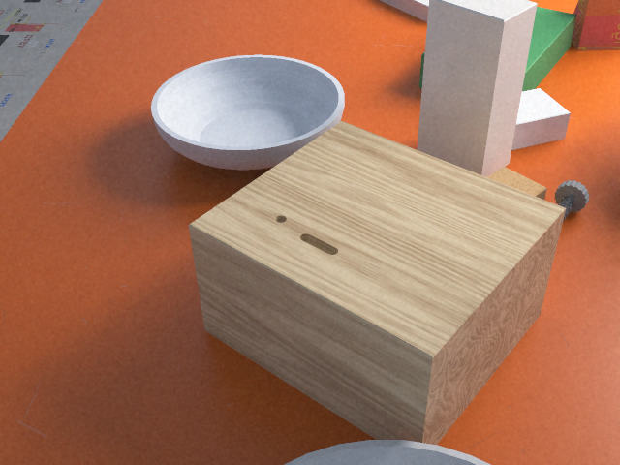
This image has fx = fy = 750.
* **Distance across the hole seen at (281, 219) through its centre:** 0.5 cm
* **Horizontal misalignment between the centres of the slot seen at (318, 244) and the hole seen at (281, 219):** 2.5 cm
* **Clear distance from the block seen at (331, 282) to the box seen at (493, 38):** 8.2 cm
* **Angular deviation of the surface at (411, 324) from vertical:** 90°
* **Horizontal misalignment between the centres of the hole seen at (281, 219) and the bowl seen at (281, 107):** 17.9 cm
